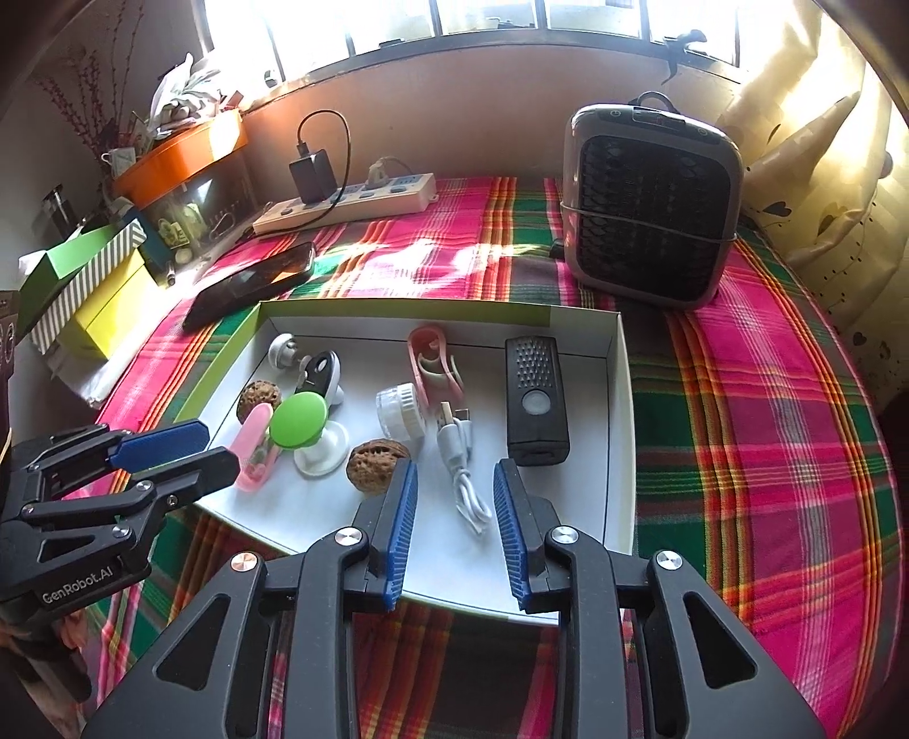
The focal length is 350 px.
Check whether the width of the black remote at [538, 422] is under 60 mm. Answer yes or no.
yes
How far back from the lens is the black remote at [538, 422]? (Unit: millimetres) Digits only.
148
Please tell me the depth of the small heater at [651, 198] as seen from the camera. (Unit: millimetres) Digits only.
158
